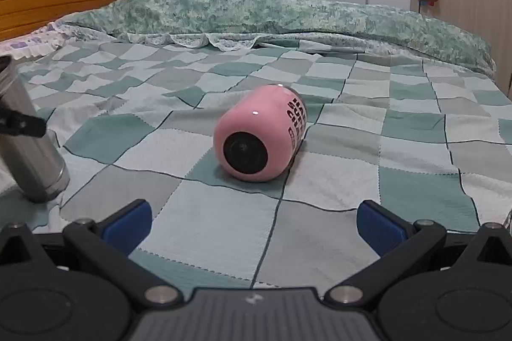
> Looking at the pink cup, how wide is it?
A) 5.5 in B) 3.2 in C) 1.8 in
B
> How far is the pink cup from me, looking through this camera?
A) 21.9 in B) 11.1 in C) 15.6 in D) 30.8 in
B
